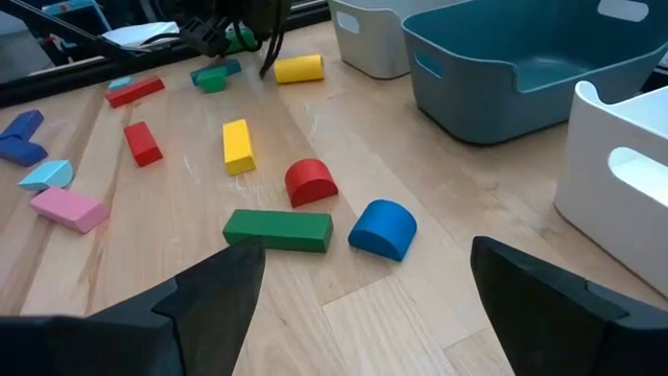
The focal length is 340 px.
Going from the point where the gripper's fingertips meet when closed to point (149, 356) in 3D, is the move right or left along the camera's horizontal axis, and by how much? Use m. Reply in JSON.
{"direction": "left", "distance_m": 0.040}

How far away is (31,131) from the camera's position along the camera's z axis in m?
0.441

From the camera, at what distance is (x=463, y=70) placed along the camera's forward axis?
0.780ft

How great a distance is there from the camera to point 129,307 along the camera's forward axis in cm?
6.1

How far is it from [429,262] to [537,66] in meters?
0.299

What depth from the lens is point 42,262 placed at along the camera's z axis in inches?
10.08

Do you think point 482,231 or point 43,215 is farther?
point 43,215

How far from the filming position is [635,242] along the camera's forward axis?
174 millimetres

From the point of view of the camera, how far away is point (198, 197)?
288mm

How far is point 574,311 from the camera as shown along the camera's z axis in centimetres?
6.4

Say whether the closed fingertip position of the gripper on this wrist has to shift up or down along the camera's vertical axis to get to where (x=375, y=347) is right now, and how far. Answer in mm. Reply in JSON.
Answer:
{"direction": "down", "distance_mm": 62}

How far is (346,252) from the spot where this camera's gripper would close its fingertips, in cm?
11.5

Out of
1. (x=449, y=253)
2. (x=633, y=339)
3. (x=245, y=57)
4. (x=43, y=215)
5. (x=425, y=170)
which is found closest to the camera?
(x=633, y=339)

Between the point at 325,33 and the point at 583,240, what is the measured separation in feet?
1.692

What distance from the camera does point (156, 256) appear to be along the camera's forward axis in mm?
244

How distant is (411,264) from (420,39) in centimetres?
18.2

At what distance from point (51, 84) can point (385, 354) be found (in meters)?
0.663

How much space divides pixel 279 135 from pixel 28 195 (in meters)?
0.254

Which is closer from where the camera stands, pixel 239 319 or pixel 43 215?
pixel 239 319

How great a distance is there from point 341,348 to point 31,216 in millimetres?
312

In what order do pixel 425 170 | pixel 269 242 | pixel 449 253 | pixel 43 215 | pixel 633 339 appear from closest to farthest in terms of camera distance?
pixel 633 339
pixel 449 253
pixel 269 242
pixel 425 170
pixel 43 215

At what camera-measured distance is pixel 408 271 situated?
0.203 metres

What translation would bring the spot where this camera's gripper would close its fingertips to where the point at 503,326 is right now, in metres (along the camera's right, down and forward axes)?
(0.034, 0.017, -0.021)

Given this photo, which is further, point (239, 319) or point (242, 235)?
point (242, 235)

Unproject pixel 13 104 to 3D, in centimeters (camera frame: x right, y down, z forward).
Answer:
(-51.7, -13.5, 53.5)

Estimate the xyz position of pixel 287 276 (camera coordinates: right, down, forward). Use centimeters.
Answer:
(-3.0, 5.5, 21.4)

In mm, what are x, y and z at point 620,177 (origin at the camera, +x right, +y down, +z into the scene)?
(143, -6, 168)
